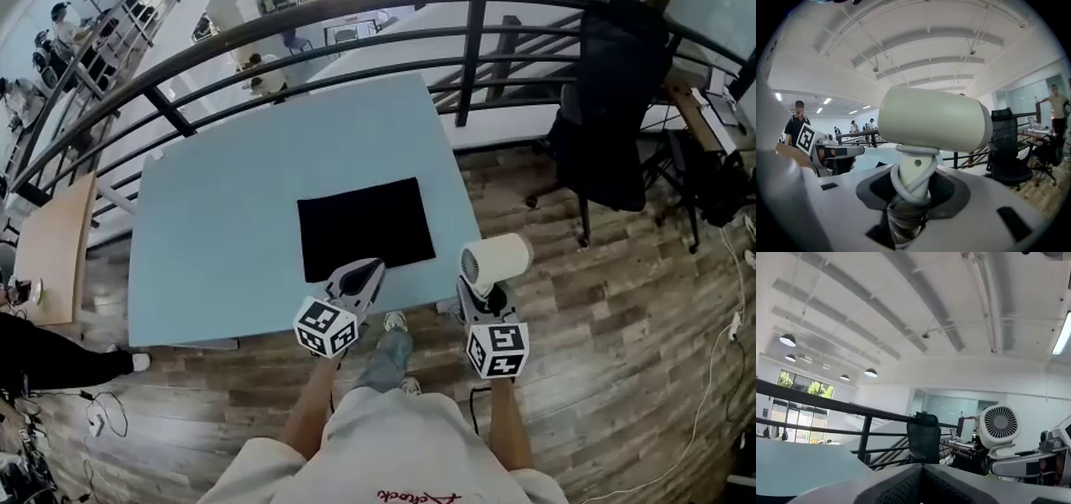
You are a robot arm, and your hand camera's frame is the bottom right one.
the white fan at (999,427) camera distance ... 0.16 m
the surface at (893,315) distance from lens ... 3.92 m
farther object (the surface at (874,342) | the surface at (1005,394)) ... The surface at (874,342)
